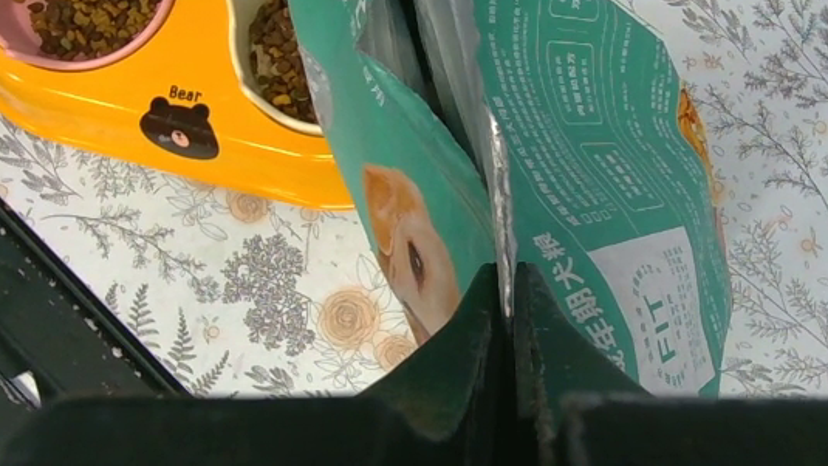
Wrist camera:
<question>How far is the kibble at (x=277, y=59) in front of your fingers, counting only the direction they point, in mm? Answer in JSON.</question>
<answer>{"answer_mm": 264}</answer>
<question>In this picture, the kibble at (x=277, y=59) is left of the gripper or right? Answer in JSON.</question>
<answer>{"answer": "left"}</answer>
